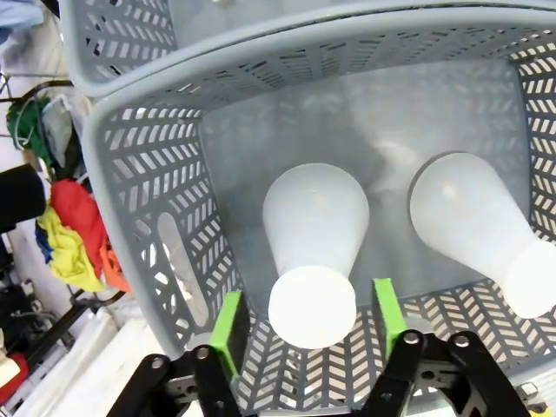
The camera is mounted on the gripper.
Q1. Is point 420,76 at a shallower depth than the flask at 317,226? Answer in JSON.
A1. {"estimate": false}

Q2. between point 255,228 and point 473,359 which is further from camera
Answer in JSON.
A2. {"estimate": "point 255,228"}

Q3. Identify the one closer to the camera: point 325,205 or point 187,157. Answer in JSON.
A3. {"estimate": "point 325,205"}

Q4. Any idea how far point 187,157 is from the flask at 317,226? I need it in m. Answer in JSON.
A4. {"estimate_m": 0.117}

